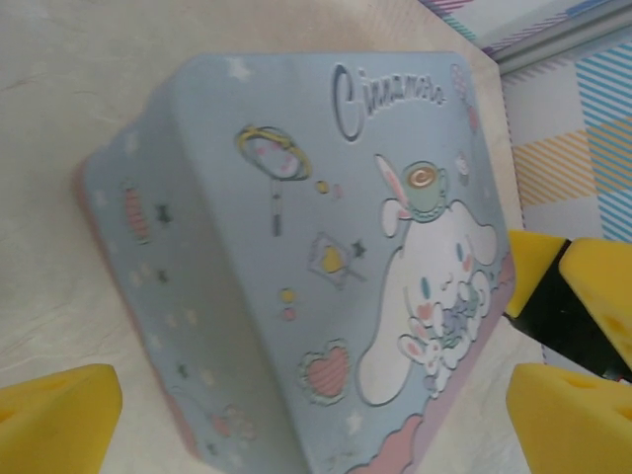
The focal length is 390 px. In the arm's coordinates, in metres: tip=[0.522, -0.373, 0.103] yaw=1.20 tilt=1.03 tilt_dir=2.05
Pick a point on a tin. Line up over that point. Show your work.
Tin: at (296, 227)
Spot straight below the gripper: (313, 384)
Gap right in the image ≈ -0.010 m
Gap up in the image ≈ 0.037 m
Image right, in the arm's axes = (cos(yaw), sin(yaw)) = (cos(1.20), sin(1.20)) = (0.362, 0.932)
Image up, in the arm's axes = (-sin(yaw), cos(yaw)) = (-0.932, 0.362)
Move = gap right × image right + gap up × image up = -0.010 × (0.362, 0.932) + 0.037 × (-0.932, 0.362) = (-0.038, 0.004) m
Target = tip + move = (0.522, -0.373) + (-0.038, 0.004) = (0.484, -0.369) m
Length of the move = √((-0.038)² + 0.004²) = 0.038 m
Lined up already (within 0.02 m)? 0.038 ≥ 0.02, so no
